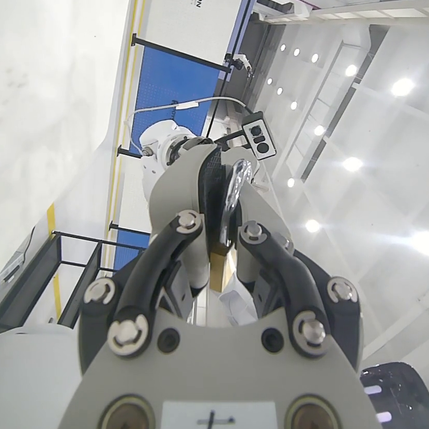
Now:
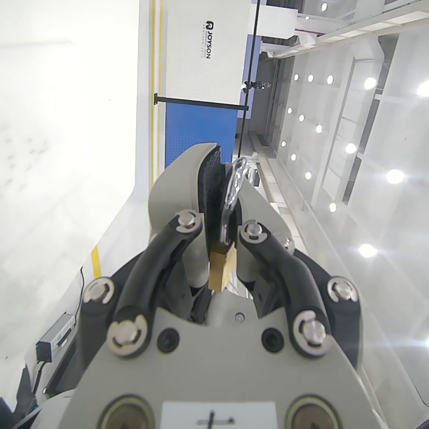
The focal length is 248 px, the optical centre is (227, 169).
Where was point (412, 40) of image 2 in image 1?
[400, 36]
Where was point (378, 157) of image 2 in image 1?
[341, 143]
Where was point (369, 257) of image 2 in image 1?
[313, 232]
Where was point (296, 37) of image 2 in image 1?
[291, 5]
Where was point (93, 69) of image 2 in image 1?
out of view
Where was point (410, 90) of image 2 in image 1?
[386, 85]
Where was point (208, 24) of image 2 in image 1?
out of view
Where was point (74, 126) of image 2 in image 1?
[56, 61]
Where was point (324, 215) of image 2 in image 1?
[281, 188]
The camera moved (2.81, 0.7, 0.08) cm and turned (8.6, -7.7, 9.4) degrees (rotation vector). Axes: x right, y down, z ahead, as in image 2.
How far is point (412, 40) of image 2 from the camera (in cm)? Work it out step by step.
In image 1: (400, 36)
Lens distortion: too large to triangulate
Depth ≈ 726.1 cm
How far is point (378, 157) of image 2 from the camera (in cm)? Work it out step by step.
In image 1: (341, 143)
Lens distortion: small
Corrected for the turn = (341, 143) rotated by (-8.6, 7.7, -9.4) degrees = (379, 157)
Parallax in x = 379 − 378 = 1 px, too small to triangulate
Depth ≈ 831.7 cm
